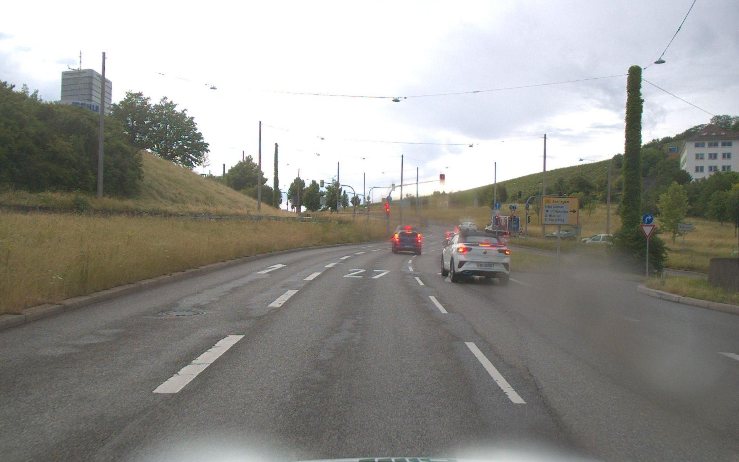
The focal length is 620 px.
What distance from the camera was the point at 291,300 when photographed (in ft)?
42.1

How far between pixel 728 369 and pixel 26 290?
10.0 m

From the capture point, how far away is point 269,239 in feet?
101

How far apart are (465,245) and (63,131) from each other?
3843cm

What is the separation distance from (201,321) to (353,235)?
42.8 m

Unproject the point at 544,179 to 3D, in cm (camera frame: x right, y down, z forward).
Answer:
(1950, -521, 7153)

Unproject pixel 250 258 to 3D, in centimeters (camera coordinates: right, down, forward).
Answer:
(-511, 120, 2547)

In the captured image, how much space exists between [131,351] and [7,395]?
6.63 feet

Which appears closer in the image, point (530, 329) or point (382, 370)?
point (382, 370)

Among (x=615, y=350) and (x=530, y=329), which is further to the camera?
(x=530, y=329)

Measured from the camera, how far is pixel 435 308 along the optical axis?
487 inches

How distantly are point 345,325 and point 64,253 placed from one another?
580 cm

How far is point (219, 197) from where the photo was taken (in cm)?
7069

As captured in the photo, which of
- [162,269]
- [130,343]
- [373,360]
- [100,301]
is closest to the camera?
[373,360]

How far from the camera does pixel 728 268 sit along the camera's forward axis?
55.2 ft

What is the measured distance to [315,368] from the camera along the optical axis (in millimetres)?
6866

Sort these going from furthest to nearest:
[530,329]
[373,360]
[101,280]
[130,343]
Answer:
[101,280] > [530,329] > [130,343] > [373,360]

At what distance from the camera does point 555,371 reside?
279 inches

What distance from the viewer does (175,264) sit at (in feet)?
55.7

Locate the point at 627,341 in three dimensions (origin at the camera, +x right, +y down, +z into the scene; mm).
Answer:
(3776, 1628, 9323)

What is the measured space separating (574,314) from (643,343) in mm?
3174

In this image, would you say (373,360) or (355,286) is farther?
(355,286)

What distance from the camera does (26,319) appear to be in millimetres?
9096
